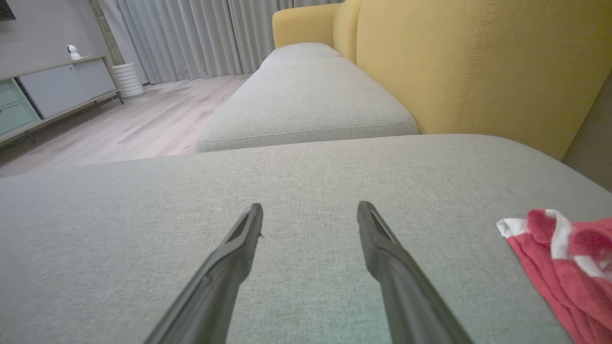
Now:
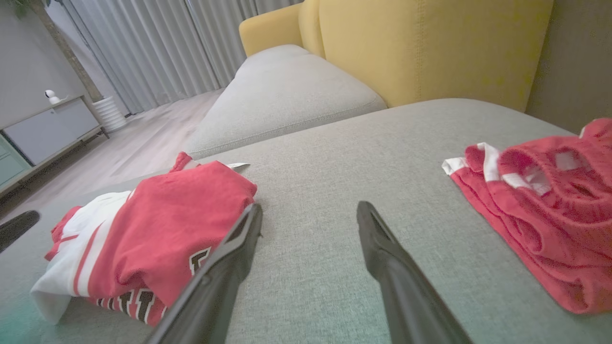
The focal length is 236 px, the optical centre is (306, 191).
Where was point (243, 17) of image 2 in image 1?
[278, 7]
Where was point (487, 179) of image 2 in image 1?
[555, 256]
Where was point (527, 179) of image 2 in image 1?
[600, 266]
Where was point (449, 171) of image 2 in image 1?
[505, 232]
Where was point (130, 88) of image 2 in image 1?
[153, 58]
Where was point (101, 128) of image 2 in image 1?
[117, 92]
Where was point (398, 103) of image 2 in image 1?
[433, 130]
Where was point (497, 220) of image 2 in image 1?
[565, 312]
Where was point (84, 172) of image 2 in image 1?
[92, 134]
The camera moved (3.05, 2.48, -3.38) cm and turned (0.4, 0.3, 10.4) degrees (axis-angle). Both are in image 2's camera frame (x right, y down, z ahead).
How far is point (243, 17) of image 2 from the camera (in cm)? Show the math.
In image 1: (278, 7)
Lens distortion: small
Without the rotation = (278, 7) rotated by (-0.4, -0.3, -10.4) degrees = (244, 18)
Disparity in x = 244 - 243 = 1 px, too small to triangulate
Estimated depth ≈ 295.3 cm
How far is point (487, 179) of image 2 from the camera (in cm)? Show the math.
In image 1: (555, 256)
Lens distortion: too large to triangulate
Estimated depth ≈ 19.3 cm
